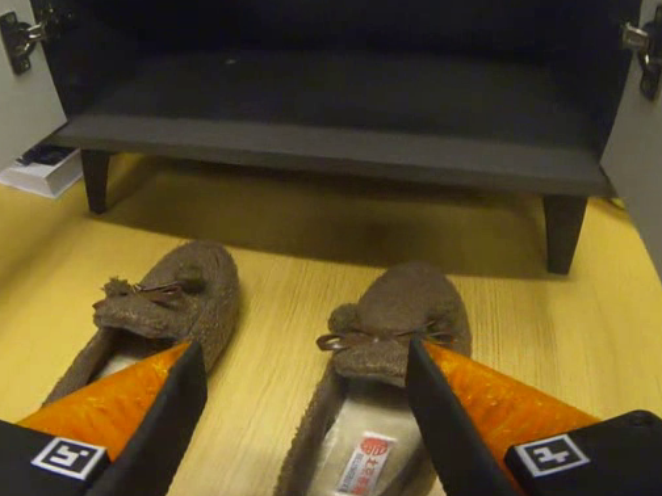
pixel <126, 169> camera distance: 45.8 centimeters
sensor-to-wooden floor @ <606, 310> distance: 30.1 centimeters
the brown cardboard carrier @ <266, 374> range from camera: not in frame
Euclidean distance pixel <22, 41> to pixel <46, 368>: 29.5 centimeters
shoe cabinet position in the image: <329, 127>
